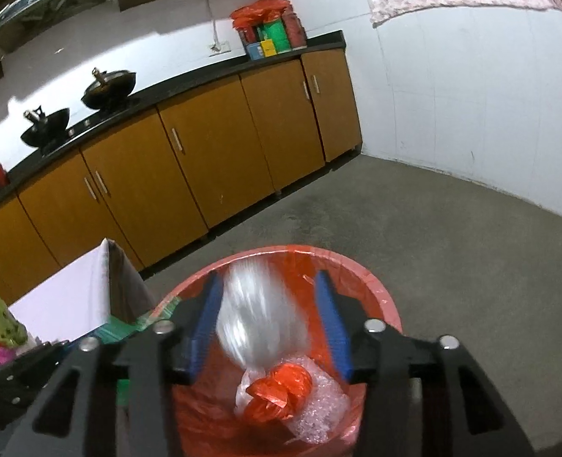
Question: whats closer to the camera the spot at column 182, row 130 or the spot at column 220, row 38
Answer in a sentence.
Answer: Of the spot at column 182, row 130 and the spot at column 220, row 38, the one in front from the camera's view is the spot at column 182, row 130.

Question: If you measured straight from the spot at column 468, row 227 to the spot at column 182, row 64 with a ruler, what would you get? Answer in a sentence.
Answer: The segment joining the spot at column 468, row 227 and the spot at column 182, row 64 has a length of 175.9 centimeters.

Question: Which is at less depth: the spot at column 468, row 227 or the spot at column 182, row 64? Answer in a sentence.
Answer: Comparing the spot at column 468, row 227 and the spot at column 182, row 64, the smaller distance from the camera belongs to the spot at column 468, row 227.

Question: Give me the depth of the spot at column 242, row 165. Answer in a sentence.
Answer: The distance between the camera and the spot at column 242, row 165 comes out to 120.4 centimeters.

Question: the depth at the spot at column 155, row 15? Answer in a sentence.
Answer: The distance from the camera to the spot at column 155, row 15 is 105.4 centimeters.

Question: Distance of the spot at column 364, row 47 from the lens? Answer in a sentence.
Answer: The camera sees the spot at column 364, row 47 at a depth of 113.3 centimeters.

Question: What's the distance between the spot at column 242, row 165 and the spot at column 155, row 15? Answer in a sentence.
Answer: The spot at column 242, row 165 and the spot at column 155, row 15 sit about 116.8 centimeters from each other.

